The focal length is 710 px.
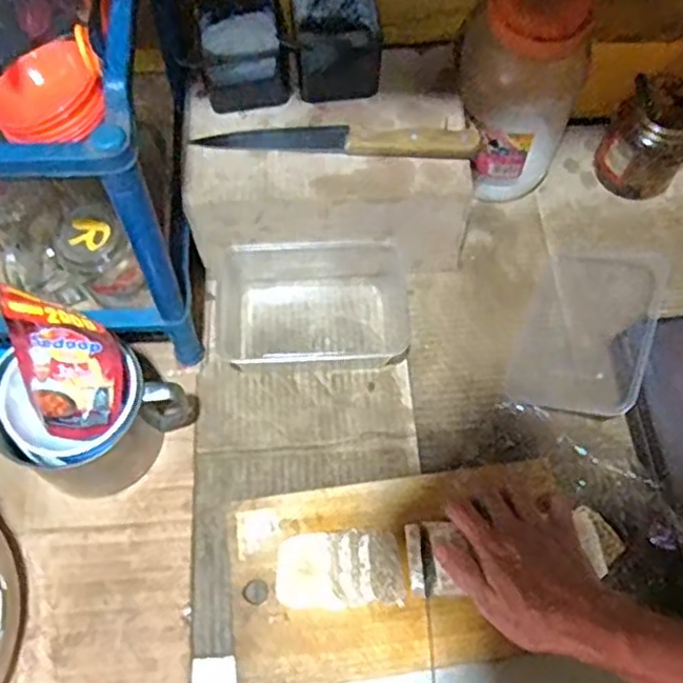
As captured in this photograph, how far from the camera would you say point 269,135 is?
2.162 ft

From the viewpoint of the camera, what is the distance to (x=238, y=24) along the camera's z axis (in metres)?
0.646

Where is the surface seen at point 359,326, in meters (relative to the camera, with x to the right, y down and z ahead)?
(0.018, -0.015, 0.716)

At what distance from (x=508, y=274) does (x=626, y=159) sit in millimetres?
176

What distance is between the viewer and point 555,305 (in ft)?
2.369

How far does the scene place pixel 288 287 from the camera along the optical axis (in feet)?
2.382

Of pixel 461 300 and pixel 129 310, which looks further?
pixel 461 300

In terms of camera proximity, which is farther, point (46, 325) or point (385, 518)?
point (385, 518)

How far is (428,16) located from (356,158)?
0.548 feet

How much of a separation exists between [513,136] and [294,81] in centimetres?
21.5

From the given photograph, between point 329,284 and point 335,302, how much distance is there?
21 millimetres

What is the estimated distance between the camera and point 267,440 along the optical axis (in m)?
0.662

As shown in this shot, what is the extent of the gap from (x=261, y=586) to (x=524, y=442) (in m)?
0.267

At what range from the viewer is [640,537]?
1.984 feet

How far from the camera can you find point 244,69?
628 mm

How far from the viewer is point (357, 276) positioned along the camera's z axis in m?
0.720

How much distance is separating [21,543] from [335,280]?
371mm

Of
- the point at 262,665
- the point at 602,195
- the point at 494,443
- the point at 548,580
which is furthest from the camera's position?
the point at 602,195

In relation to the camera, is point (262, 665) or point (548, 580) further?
point (262, 665)

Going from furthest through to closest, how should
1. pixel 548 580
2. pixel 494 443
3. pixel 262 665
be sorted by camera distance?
pixel 494 443
pixel 262 665
pixel 548 580

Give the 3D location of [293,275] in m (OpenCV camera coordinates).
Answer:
(-0.049, -0.067, 0.727)

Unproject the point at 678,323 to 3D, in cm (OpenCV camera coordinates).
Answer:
(30.6, -1.6, 63.9)

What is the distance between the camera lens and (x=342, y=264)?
71.4cm
